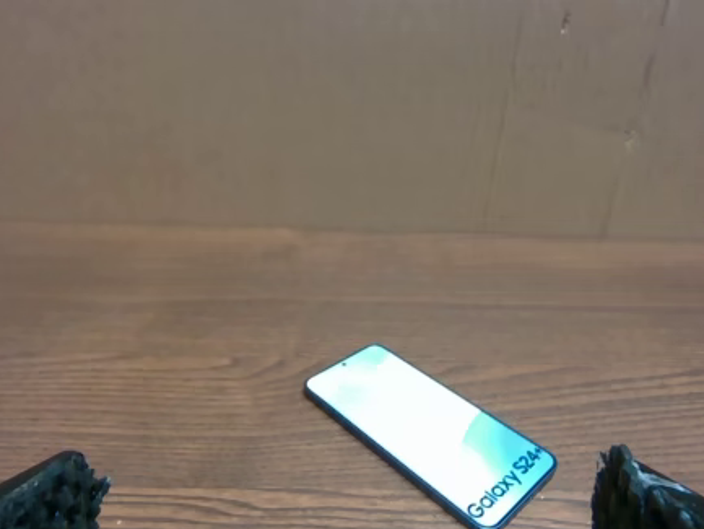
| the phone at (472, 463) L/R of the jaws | Right. |
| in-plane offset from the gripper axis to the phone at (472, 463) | 71 millimetres right; 154 millimetres down. |
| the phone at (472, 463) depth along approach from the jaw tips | 164 millimetres. |
